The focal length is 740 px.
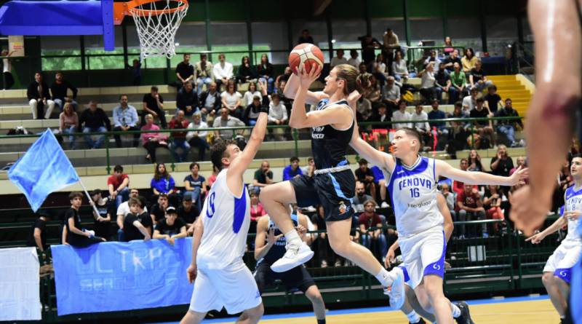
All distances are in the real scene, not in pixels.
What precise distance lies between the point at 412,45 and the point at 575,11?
26.3m

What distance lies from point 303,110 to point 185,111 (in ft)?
45.9

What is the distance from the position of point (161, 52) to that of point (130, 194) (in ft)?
9.75

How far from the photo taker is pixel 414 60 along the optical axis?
2481 cm

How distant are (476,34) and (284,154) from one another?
14784 mm

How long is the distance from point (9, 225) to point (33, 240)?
2.27 m

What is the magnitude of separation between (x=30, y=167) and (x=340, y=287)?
6.38 m

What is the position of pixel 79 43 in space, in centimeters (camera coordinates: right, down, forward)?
(-734, -412, 2562)

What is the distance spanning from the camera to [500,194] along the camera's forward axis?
1686 centimetres

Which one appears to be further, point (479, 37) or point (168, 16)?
point (479, 37)

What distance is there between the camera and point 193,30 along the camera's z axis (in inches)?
1077

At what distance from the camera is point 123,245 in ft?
43.0

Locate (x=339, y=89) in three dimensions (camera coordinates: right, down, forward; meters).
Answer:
(0.50, -0.75, 7.65)

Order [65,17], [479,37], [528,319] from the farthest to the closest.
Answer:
[479,37], [65,17], [528,319]

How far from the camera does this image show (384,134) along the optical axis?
17.8 meters

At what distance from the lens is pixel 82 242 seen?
1310cm

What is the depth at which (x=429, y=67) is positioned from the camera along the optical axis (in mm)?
23281

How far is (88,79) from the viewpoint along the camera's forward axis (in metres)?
24.5

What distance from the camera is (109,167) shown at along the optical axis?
17453mm

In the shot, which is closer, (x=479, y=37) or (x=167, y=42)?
(x=167, y=42)

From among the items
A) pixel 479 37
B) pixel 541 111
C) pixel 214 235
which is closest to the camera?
pixel 541 111

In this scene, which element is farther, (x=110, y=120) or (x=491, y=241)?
(x=110, y=120)

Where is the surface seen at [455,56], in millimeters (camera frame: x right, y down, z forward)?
(5356, -3444, 24094)
